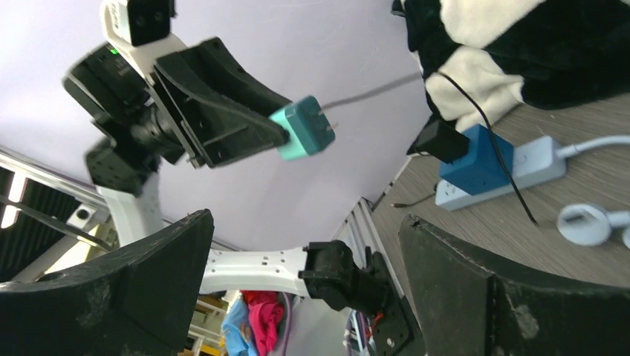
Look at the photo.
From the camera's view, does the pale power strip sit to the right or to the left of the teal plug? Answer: Right.
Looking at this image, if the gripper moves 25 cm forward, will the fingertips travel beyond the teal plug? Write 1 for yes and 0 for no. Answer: 1
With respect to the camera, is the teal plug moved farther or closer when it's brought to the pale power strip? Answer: Farther.
